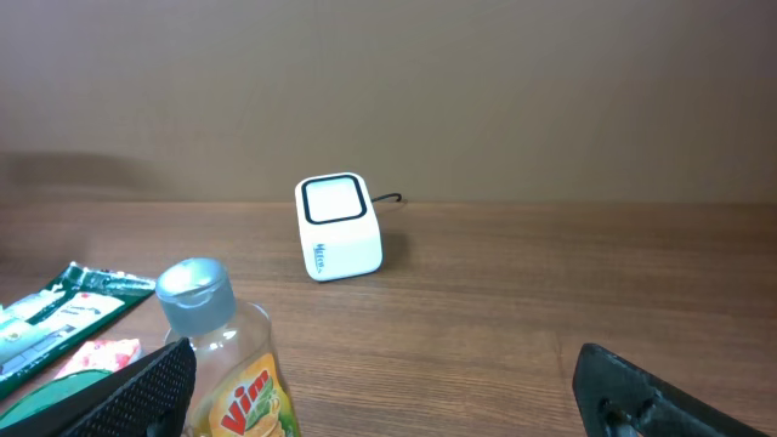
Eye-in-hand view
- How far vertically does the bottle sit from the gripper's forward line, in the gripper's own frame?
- 89mm down
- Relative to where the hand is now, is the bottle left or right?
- left
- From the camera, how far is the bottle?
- 190mm
